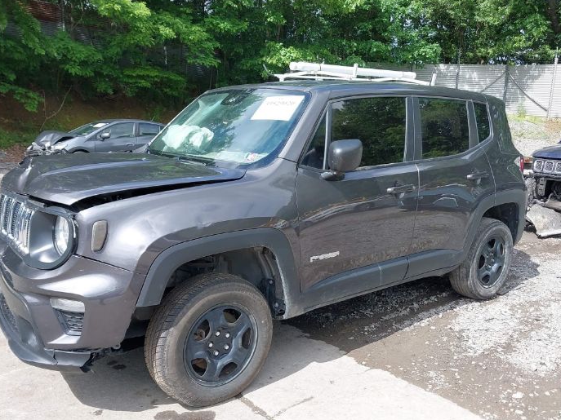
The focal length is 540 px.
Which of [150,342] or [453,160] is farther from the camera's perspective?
[453,160]

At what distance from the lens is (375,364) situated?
12.7 feet

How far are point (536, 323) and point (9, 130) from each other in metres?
16.7

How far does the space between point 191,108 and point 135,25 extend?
1313 centimetres

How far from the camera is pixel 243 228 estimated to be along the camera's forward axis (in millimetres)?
3182

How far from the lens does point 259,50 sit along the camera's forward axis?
20.1m

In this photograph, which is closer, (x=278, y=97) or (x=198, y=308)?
(x=198, y=308)

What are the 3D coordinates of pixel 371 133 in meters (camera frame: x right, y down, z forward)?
(0.68, -0.57, 4.03)

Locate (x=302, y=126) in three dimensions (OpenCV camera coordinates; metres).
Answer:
(0.15, -0.56, 3.64)

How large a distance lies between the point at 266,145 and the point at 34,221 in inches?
59.3

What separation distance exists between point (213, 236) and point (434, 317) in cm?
259

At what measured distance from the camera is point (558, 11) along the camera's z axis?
85.6 ft

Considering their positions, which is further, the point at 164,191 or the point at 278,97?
the point at 278,97

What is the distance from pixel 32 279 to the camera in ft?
9.26

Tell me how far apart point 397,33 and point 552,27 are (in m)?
9.41

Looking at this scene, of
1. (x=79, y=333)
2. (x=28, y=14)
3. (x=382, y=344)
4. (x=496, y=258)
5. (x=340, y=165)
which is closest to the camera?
(x=79, y=333)

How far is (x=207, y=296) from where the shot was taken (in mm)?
3095

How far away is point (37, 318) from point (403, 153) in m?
2.84

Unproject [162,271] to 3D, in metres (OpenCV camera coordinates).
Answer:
(-0.63, 0.33, 2.88)

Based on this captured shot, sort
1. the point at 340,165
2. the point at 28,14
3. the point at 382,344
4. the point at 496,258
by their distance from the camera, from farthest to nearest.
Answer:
the point at 28,14
the point at 496,258
the point at 382,344
the point at 340,165

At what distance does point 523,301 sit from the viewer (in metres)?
5.18

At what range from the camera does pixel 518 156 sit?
533 cm

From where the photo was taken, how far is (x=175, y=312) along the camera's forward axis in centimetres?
302
